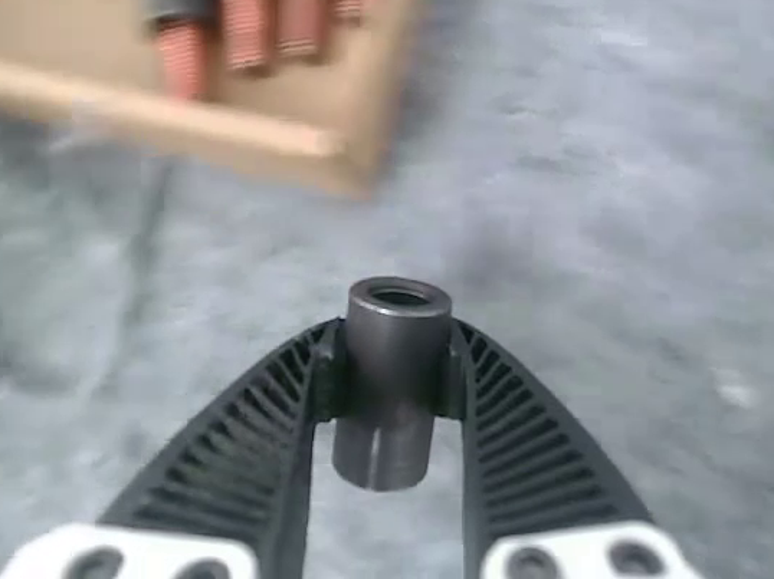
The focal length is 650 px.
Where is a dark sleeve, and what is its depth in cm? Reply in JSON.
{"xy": [396, 322], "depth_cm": 11.4}
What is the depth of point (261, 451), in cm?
9.3
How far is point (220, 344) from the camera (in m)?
0.167
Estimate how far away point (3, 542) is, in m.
0.163
